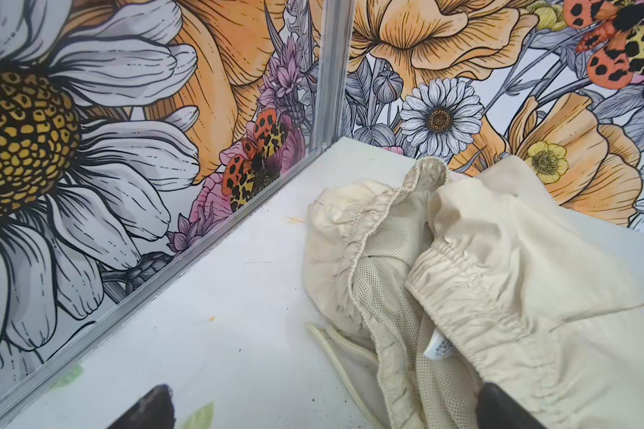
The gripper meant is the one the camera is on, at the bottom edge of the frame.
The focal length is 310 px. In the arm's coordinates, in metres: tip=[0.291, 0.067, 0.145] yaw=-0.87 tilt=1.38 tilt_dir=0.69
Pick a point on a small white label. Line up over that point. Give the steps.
Small white label: at (437, 349)
Spot straight below the gripper: below the picture
Offset right in the picture ≈ 0.076 m
Offset up in the picture ≈ 0.063 m
Picture right, in the arm's axes = (cos(yaw), sin(yaw)) = (cos(-0.87), sin(-0.87)) = (0.645, -0.764)
Picture up, in the arm's axes = (-sin(yaw), cos(yaw)) = (0.764, 0.645)
Move = offset right * picture right + offset up * picture up = 0.076 * (0.645, -0.764) + 0.063 * (0.764, 0.645) = (0.097, -0.017) m
Target = tip + move = (0.291, 0.067) + (0.097, -0.017) = (0.388, 0.050) m
Length of the move = sqrt(0.097^2 + (-0.017)^2) = 0.098 m
Lined up before the move (within 0.02 m)? 0.098 >= 0.02, so no
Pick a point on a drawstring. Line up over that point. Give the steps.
Drawstring: at (340, 367)
Spot straight below the gripper: below the picture
Offset right in the picture ≈ 0.025 m
Offset up in the picture ≈ 0.084 m
Picture right, in the arm's axes = (cos(yaw), sin(yaw)) = (cos(-0.87), sin(-0.87)) = (0.645, -0.764)
Picture up, in the arm's axes = (-sin(yaw), cos(yaw)) = (0.764, 0.645)
Move = offset right * picture right + offset up * picture up = 0.025 * (0.645, -0.764) + 0.084 * (0.764, 0.645) = (0.080, 0.035) m
Target = tip + move = (0.291, 0.067) + (0.080, 0.035) = (0.371, 0.102) m
Length of the move = sqrt(0.080^2 + 0.035^2) = 0.087 m
Lined up before the move (within 0.02 m)? 0.087 >= 0.02, so no
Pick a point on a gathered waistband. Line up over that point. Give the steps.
Gathered waistband: at (469, 269)
Spot straight below the gripper: below the picture
Offset right in the picture ≈ 0.099 m
Offset up in the picture ≈ 0.102 m
Picture right, in the arm's axes = (cos(yaw), sin(yaw)) = (cos(-0.87), sin(-0.87)) = (0.645, -0.764)
Picture up, in the arm's axes = (-sin(yaw), cos(yaw)) = (0.764, 0.645)
Move = offset right * picture right + offset up * picture up = 0.099 * (0.645, -0.764) + 0.102 * (0.764, 0.645) = (0.142, -0.010) m
Target = tip + move = (0.291, 0.067) + (0.142, -0.010) = (0.433, 0.057) m
Length of the move = sqrt(0.142^2 + (-0.010)^2) = 0.142 m
Lined up before the move (within 0.02 m)? 0.142 >= 0.02, so no
